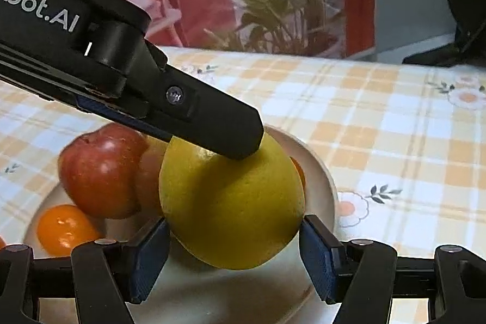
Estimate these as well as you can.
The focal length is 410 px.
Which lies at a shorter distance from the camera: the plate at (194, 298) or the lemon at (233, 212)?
the lemon
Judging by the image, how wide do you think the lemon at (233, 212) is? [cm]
4.8 cm
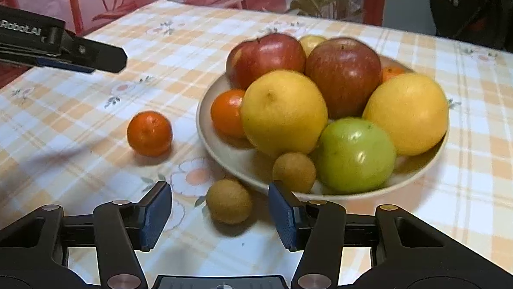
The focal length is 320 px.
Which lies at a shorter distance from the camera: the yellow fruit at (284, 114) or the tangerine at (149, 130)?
the yellow fruit
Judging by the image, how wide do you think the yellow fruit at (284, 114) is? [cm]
5.3 cm
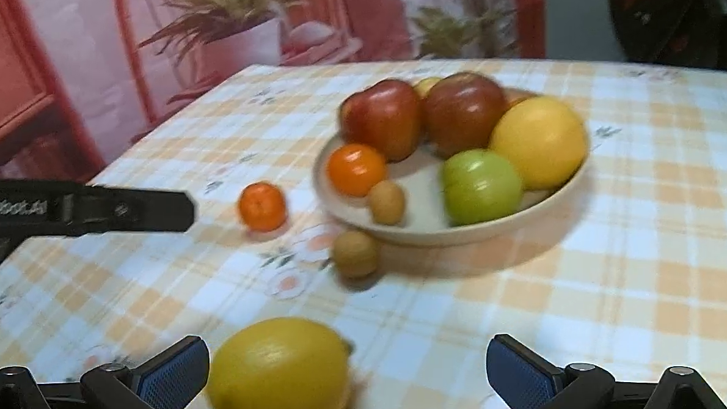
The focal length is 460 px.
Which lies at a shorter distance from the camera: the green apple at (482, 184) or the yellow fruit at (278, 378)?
the yellow fruit
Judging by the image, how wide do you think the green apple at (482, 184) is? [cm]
4.5 cm
